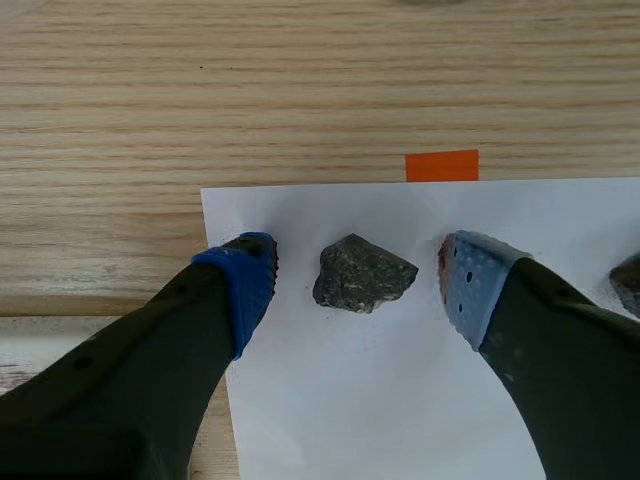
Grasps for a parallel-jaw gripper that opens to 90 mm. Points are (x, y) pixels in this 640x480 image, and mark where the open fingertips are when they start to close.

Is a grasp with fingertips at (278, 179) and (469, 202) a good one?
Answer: No

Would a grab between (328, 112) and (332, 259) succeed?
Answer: No

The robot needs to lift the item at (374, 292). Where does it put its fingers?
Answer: [[360, 327], [366, 199]]

